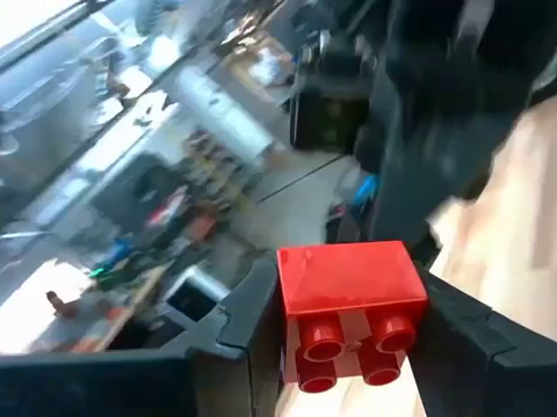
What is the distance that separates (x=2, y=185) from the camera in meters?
3.76

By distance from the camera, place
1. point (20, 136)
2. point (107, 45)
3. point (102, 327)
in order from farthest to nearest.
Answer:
point (107, 45) > point (20, 136) > point (102, 327)

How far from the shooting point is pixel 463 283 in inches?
15.06

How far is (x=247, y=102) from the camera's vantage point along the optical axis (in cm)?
501.5

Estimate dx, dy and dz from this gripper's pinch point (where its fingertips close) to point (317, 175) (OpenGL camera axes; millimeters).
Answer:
(433, 398, -4190)

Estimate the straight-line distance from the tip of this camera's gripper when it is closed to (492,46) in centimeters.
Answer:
10.3

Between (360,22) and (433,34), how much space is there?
3.85 inches

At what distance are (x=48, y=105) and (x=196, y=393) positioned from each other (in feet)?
15.14

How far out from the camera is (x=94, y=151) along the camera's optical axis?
13.703ft

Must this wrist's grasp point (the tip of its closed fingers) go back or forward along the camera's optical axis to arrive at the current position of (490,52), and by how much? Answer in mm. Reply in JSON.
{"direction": "forward", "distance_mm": 26}

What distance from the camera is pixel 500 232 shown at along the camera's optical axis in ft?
1.26

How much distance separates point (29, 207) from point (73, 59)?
1535 millimetres

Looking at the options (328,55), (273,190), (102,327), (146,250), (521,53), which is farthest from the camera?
(273,190)

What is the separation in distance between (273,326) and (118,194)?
10.712 ft

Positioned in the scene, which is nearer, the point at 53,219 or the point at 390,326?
the point at 390,326

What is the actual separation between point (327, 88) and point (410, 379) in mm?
299

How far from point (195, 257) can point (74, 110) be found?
2.03 meters

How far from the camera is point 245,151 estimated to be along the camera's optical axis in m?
4.93

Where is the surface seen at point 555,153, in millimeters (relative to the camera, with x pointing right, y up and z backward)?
(312, 62, -395)

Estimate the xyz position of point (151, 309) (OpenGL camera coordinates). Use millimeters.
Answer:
(-965, -778, -2958)

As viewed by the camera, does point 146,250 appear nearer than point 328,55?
No

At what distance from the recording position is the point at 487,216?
41.9cm

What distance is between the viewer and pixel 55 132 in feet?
13.07

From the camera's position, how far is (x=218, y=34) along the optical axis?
4.91 m

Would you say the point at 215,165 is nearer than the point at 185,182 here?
No

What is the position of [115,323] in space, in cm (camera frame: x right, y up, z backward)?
(-111.4, -79.5, -267.3)

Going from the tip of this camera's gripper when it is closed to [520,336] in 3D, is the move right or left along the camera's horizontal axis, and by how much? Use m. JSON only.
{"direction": "right", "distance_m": 0.021}
